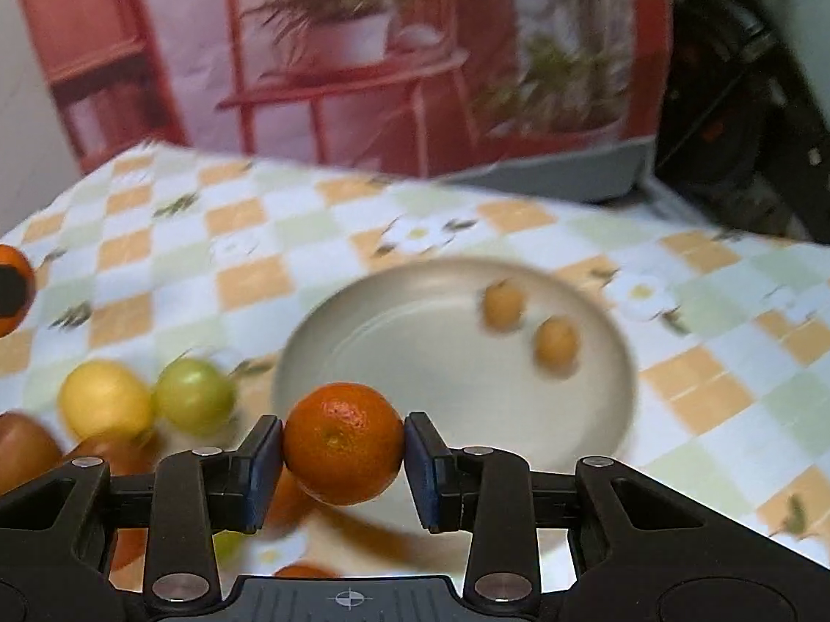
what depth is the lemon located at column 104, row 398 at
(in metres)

Somewhere near 0.272 metres.

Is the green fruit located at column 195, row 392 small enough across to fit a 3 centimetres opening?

No

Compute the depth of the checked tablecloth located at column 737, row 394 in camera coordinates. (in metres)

It's roughly 0.256 metres from the lens.

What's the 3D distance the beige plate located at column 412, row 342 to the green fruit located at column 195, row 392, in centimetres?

It comes to 13.2 centimetres.

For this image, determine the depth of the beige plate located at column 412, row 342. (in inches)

I'd estimate 13.1 inches.

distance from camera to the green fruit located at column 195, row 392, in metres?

Maybe 0.283 metres.

